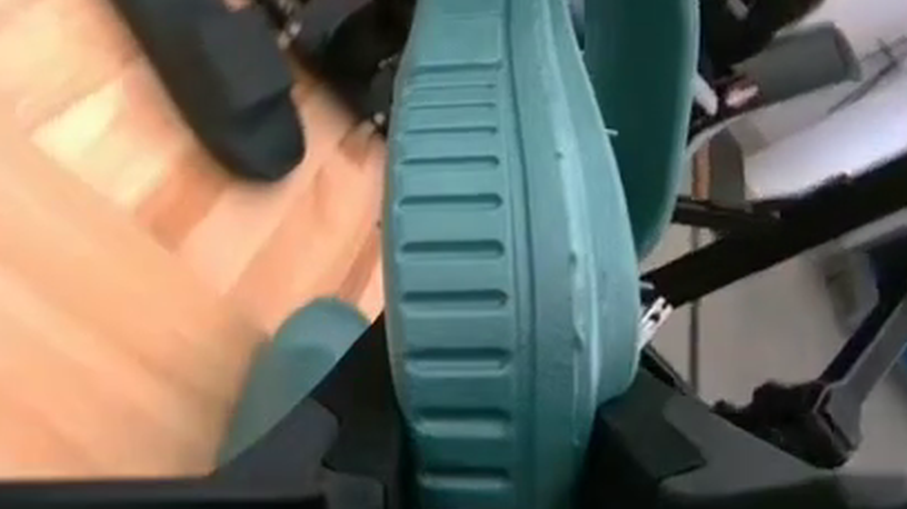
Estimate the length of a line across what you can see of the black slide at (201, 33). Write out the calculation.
True size ≈ 8.7 cm
Edges: (151, 66), (249, 4)
Size in pixels = √((249 − 151)² + (66 − 4)²) = 116 px
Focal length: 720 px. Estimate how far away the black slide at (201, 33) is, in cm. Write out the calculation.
Depth = focal length × true size / size in pixels = 720 × 8.7 / 116 = 54.0 cm
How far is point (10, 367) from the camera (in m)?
0.328
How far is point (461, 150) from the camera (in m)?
0.080
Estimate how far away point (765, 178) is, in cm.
438.9
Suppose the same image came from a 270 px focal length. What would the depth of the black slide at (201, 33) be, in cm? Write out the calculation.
Depth = focal length × true size / size in pixels = 270 × 8.7 / 116 = 20.2 cm
